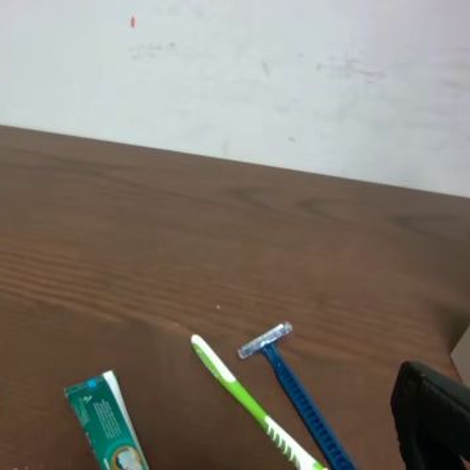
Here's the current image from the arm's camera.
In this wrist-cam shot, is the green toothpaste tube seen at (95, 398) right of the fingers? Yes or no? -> No.
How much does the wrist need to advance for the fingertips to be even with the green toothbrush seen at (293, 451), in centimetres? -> 9.4
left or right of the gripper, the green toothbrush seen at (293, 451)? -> right
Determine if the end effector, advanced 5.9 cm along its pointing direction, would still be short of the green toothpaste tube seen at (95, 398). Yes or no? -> Yes.
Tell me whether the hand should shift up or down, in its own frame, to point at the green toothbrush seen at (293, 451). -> down
